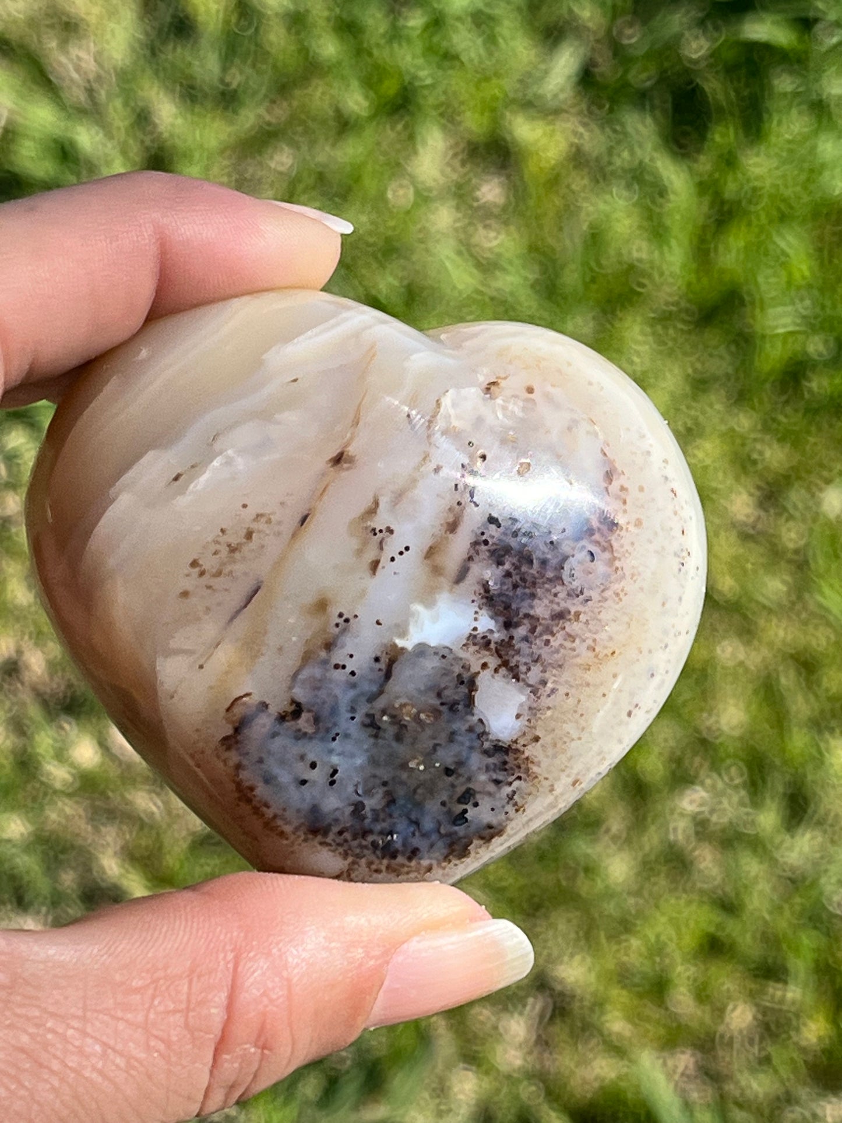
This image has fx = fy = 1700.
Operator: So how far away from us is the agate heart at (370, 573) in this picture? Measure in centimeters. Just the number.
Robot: 16.4
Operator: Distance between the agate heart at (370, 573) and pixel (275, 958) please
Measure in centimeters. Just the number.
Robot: 3.8
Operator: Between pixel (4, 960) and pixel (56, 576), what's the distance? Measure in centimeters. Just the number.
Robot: 3.9
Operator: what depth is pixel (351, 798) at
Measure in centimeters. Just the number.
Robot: 16.9
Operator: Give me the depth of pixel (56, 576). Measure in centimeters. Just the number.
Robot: 17.3
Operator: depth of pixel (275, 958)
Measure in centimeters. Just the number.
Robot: 16.3
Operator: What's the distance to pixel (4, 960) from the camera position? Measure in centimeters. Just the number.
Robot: 15.6
